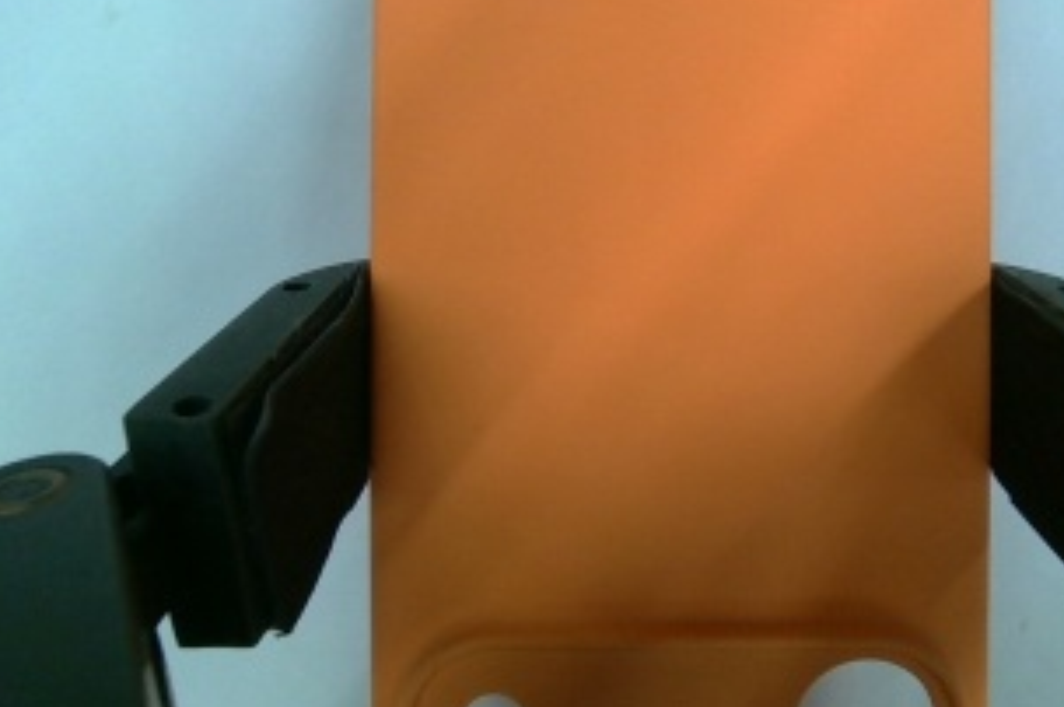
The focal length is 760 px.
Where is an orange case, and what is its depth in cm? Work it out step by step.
Location: (680, 96)
Edge pixels: (379, 307), (985, 307)
Span in the image = 985 - 379 = 606 px
Physical span: about 6.8 cm
Distance from the camera = focal length * physical span / span in the image = 760 * 6.8 / 606 = 8.5 cm
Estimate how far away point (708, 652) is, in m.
0.084
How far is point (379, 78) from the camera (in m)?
0.085
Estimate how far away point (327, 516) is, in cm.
7.7
